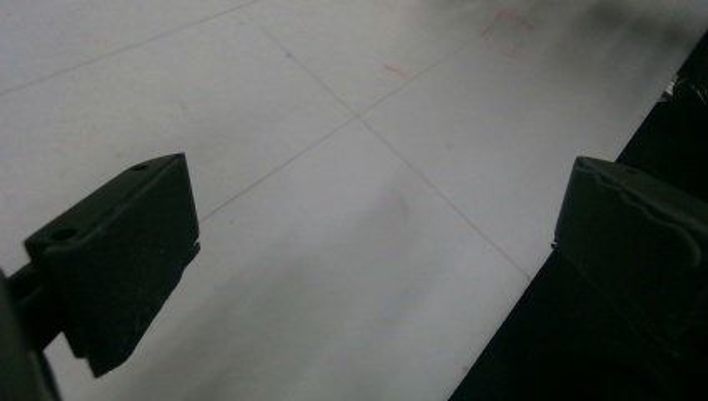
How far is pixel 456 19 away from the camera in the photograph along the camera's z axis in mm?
228

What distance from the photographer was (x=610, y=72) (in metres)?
0.237

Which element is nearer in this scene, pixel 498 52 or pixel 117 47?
pixel 117 47

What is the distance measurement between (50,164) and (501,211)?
0.608 ft

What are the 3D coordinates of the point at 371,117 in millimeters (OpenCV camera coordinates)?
(9, -40, 176)

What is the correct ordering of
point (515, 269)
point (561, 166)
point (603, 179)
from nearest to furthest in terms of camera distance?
point (603, 179) < point (515, 269) < point (561, 166)

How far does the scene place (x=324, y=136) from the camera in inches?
6.50

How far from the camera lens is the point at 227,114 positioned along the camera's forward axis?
0.160m

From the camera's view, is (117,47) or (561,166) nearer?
(117,47)

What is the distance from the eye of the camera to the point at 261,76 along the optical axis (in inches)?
6.84

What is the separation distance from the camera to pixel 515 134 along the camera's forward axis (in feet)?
0.630

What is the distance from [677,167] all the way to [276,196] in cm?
22.7

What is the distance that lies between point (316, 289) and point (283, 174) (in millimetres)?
50

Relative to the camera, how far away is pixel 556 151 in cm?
19.3

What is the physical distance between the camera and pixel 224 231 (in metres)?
0.136

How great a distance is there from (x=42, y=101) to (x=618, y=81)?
0.316 m

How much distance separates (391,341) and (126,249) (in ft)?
0.313

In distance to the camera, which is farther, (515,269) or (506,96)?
(506,96)

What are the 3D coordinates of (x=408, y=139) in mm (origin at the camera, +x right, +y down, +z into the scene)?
(27, -29, 175)

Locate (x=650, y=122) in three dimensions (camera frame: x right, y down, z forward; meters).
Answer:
(0.185, -0.048, 0.222)

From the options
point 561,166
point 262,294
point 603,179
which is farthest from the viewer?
point 561,166

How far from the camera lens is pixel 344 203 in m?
0.152

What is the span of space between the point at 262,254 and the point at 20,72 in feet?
0.420
